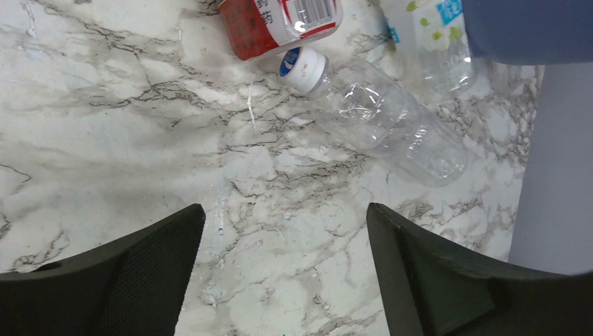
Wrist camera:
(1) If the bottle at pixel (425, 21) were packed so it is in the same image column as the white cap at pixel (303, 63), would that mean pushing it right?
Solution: no
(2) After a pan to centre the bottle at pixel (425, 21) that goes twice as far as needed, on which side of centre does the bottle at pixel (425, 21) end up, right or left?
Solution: left
